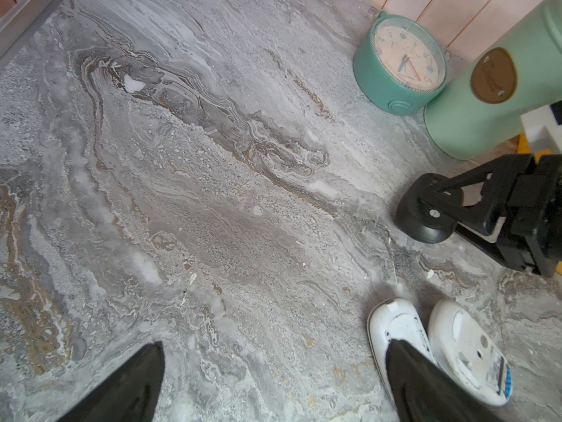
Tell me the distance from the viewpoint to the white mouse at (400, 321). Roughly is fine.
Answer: About 22 cm from the camera.
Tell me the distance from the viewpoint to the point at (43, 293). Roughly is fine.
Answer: About 18 cm from the camera.
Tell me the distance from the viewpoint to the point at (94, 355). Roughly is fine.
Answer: About 18 cm from the camera.
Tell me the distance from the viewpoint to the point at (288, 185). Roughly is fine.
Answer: About 26 cm from the camera.
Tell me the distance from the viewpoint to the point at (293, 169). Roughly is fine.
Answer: About 27 cm from the camera.
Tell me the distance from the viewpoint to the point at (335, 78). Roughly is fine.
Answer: About 32 cm from the camera.
